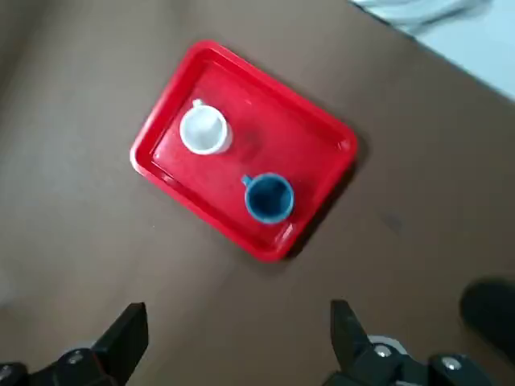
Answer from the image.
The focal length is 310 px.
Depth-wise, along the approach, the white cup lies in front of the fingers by 36.8 centimeters.
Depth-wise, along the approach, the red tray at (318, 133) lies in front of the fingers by 39.5 centimeters.
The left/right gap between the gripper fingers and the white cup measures 8.2 centimeters to the left.
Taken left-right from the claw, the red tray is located 10.9 centimeters to the right.
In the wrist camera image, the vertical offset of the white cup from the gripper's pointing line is 11.4 centimeters up.
